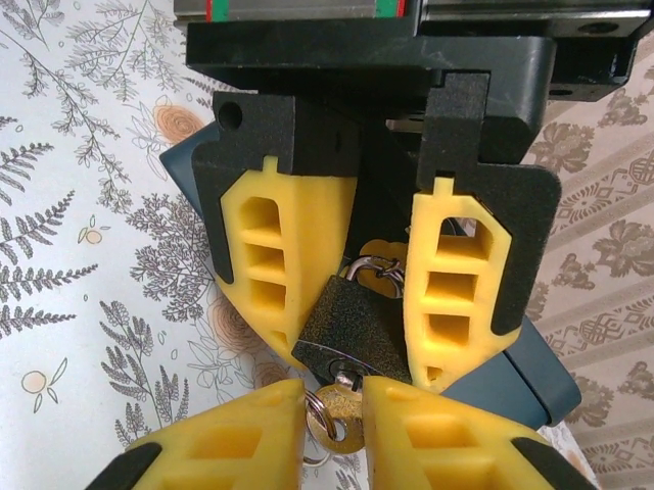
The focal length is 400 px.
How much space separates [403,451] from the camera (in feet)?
0.198

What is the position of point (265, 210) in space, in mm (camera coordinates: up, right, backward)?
(8, -16, -97)

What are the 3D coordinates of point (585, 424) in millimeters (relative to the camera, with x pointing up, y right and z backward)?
(-224, 319, -493)

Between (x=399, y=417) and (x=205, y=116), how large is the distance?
11.44 inches

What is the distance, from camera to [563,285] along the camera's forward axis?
49.6 cm

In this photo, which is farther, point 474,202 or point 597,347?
point 597,347

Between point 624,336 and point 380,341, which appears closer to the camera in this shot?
point 380,341

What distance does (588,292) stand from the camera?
0.480 m

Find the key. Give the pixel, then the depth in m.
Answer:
(344,421), 0.096 m

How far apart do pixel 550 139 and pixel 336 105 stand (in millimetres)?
490

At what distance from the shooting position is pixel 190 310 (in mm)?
217

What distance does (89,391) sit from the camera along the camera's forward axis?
0.546 ft

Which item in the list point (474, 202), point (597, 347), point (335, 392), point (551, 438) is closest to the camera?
point (474, 202)

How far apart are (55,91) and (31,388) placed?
16.7 centimetres

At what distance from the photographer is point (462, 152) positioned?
7.1 centimetres

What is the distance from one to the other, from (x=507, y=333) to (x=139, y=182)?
8.69 inches

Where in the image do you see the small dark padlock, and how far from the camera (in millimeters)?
(353,326), 105 millimeters

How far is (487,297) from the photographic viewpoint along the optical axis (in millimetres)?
84

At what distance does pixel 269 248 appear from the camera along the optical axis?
0.334 feet
